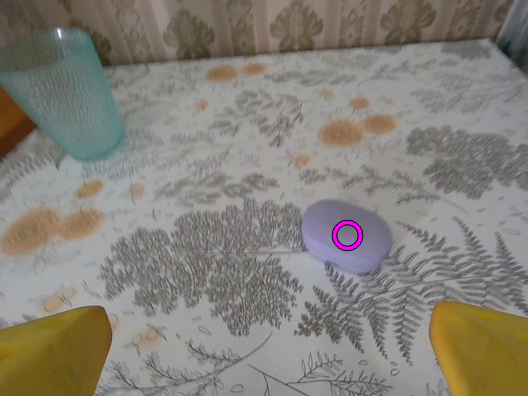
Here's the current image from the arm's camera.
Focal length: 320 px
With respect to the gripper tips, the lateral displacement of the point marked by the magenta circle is 5.2 cm right.
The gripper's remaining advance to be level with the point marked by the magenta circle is 10.6 cm.
